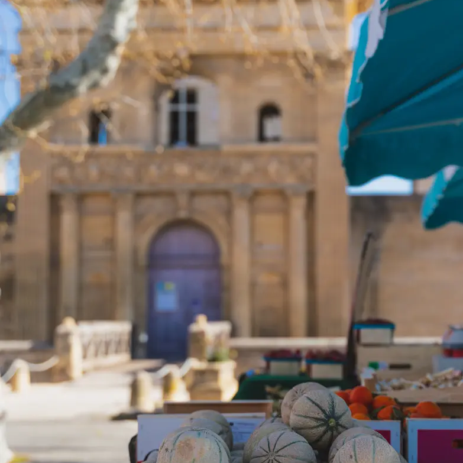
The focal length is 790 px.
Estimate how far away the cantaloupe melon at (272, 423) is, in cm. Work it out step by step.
Opposite edges: (255, 427), (281, 419)
True size ≈ 11.9 cm
Apparent size = √((281 − 255)² + (427 − 419)²) = 27 px
Distance = focal length × true size / apparent size = 790 × 11.9 / 27 = 348.2 cm
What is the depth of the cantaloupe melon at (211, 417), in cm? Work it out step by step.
Opposite edges: (189, 414), (230, 425)
True size ≈ 19.8 cm
Apparent size = √((230 − 189)² + (425 − 414)²) = 42 px
Distance = focal length × true size / apparent size = 790 × 19.8 / 42 = 372.4 cm
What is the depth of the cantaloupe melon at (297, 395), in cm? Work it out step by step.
Opposite edges: (281, 421), (320, 384)
True size ≈ 24.3 cm
Apparent size = √((320 − 281)² + (421 − 384)²) = 54 px
Distance = focal length × true size / apparent size = 790 × 24.3 / 54 = 355.5 cm
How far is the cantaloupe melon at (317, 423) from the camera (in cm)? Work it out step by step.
Opposite edges: (299, 397), (338, 435)
True size ≈ 23.1 cm
Apparent size = √((338 − 299)² + (435 − 397)²) = 54 px
Distance = focal length × true size / apparent size = 790 × 23.1 / 54 = 337.9 cm
